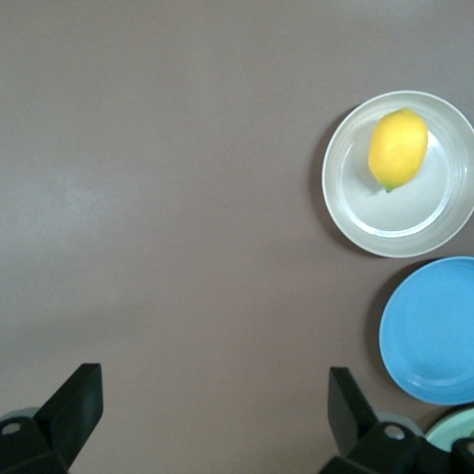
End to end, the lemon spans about 8.6 centimeters.
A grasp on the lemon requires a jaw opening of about 6.0 centimeters.
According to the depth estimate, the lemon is 41.6 centimeters from the camera.
